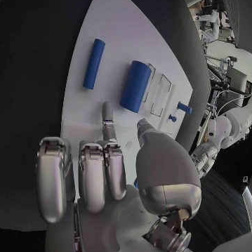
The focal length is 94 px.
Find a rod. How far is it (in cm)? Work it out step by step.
Position in the image: (93, 63)
Edges: (86, 89), (100, 40)
Span in pixels = sqrt((100 - 86)**2 + (89 - 40)**2) = 51 px
Actual span ~ 5.1 cm
Depth = focal length * actual span / span in pixels = 94 * 5.1 / 51 = 9.4 cm
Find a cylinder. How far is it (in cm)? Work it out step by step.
Position in the image: (136, 85)
Edges: (125, 82), (145, 89)
Span in pixels = sqrt((145 - 125)**2 + (89 - 82)**2) = 21 px
Actual span ~ 3.1 cm
Depth = focal length * actual span / span in pixels = 94 * 3.1 / 21 = 13.9 cm
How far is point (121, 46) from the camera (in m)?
0.119
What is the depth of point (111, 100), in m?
0.142
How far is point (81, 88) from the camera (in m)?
0.113
